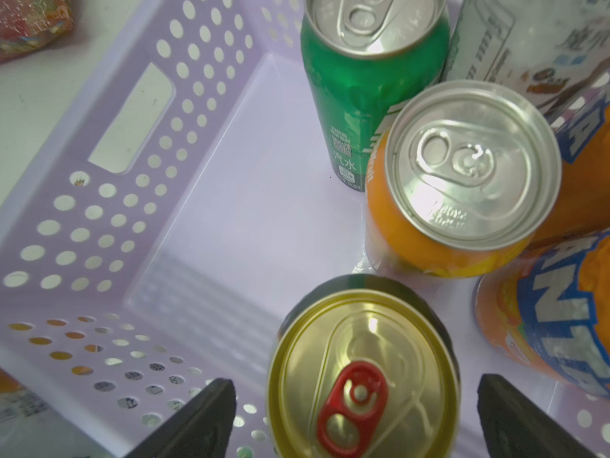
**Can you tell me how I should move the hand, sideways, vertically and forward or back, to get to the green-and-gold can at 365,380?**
Right by 0.7 cm, up by 2.0 cm and back by 1.2 cm.

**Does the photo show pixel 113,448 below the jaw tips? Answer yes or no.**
Yes.

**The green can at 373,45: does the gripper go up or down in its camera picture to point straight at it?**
Up.

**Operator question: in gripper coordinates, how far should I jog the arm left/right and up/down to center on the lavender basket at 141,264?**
Left by 16.3 cm and down by 2.1 cm.

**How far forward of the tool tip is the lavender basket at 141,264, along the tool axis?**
11.2 cm.

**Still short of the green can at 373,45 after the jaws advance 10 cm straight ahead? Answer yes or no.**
No.

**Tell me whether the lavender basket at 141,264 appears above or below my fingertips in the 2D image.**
Above.

